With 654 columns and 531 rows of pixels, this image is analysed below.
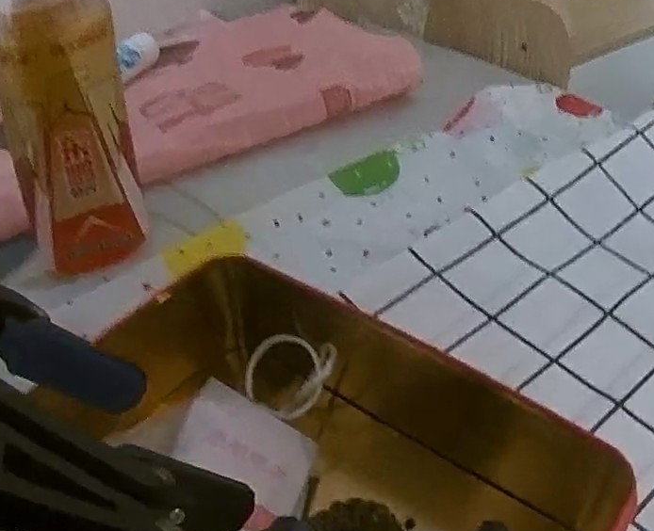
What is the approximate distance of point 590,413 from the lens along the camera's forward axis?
289 mm

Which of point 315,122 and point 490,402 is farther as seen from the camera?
point 315,122

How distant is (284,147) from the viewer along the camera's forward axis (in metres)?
0.48

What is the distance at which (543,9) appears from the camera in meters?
0.56

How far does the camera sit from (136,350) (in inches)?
10.25

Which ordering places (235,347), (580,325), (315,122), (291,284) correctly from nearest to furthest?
(291,284) < (235,347) < (580,325) < (315,122)

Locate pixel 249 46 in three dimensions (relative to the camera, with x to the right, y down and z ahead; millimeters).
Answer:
(-70, -194, 597)

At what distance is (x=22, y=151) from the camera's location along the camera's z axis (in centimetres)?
33.2

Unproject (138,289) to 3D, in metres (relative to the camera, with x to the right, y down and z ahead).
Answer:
(-0.099, 0.011, 0.359)

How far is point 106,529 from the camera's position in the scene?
11.2 cm

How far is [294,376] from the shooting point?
0.29m

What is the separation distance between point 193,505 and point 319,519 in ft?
0.28

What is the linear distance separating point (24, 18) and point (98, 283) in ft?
0.49

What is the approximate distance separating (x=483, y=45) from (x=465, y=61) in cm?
2.7

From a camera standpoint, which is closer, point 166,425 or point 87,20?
point 166,425

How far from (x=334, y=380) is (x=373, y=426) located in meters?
0.02

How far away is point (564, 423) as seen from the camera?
209mm

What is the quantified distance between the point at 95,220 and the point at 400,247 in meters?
0.17

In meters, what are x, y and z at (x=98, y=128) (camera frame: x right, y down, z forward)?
(-0.115, -0.071, 0.336)

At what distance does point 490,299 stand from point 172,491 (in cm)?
23.2

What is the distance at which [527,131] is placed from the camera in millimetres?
485

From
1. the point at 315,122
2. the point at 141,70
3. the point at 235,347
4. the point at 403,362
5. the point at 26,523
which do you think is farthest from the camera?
the point at 141,70

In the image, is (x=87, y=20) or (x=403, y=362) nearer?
(x=403, y=362)
